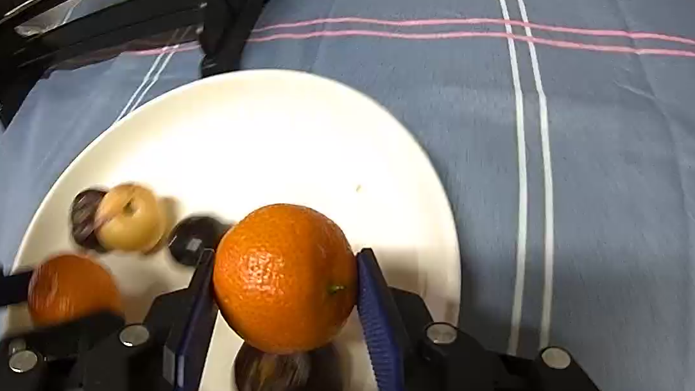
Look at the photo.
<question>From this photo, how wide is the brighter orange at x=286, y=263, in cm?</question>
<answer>Something like 4.0 centimeters.</answer>
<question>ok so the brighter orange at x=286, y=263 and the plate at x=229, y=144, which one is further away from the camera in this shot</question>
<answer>The plate is the farther one.</answer>
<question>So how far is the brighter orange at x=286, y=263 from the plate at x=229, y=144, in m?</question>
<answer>Approximately 0.154 meters.</answer>
